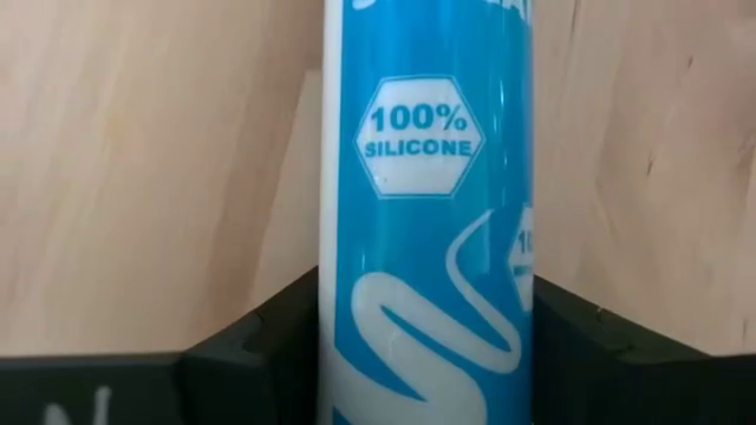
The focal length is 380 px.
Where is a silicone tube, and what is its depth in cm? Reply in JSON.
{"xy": [427, 184], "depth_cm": 6.5}
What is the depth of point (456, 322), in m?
0.065
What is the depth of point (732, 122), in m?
0.097
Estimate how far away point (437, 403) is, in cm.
6.4
